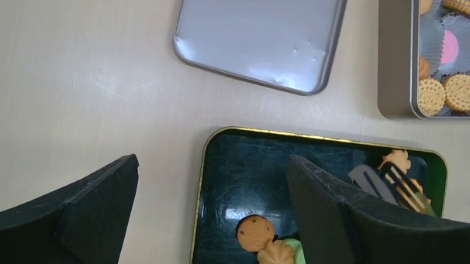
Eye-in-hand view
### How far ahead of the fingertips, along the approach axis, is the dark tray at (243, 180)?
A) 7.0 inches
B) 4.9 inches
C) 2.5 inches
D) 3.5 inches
D

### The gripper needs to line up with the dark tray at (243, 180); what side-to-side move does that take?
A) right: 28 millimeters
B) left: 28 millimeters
A

